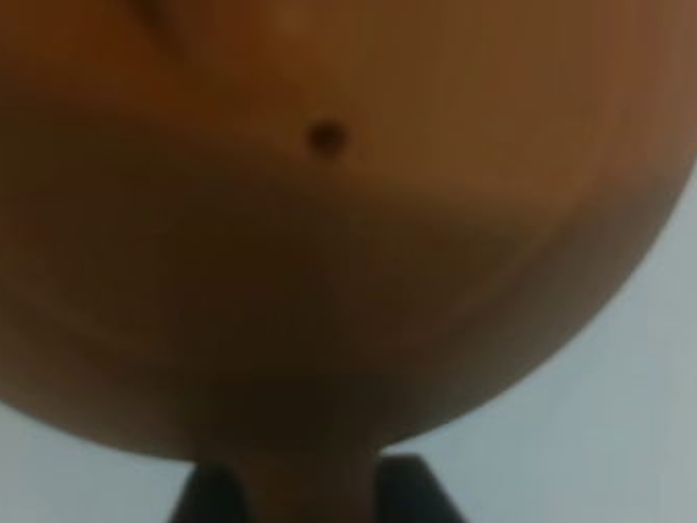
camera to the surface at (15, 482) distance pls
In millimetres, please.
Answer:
around 386 mm
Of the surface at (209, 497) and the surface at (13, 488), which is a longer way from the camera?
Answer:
the surface at (13, 488)
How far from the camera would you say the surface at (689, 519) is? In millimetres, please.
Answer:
around 387 mm
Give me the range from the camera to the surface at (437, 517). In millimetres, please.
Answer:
around 103 mm
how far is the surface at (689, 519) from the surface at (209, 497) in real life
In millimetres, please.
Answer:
around 307 mm
